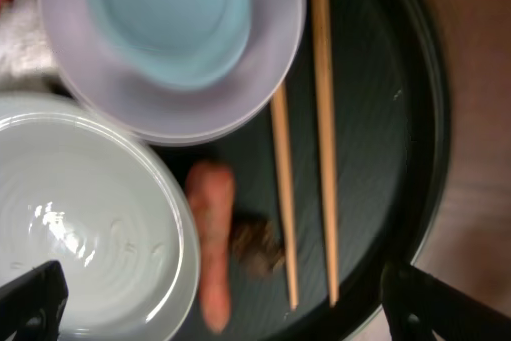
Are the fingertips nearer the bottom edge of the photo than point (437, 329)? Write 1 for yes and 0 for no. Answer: 0
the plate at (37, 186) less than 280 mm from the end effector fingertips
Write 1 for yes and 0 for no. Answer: 1
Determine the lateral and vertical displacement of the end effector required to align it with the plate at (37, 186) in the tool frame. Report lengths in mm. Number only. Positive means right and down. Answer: -119, 32
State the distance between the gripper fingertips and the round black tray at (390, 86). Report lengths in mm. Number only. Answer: 175
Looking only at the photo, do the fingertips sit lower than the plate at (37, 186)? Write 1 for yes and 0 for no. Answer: 1
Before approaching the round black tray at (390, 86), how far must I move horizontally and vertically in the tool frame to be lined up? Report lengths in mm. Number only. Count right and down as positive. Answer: 106, -24
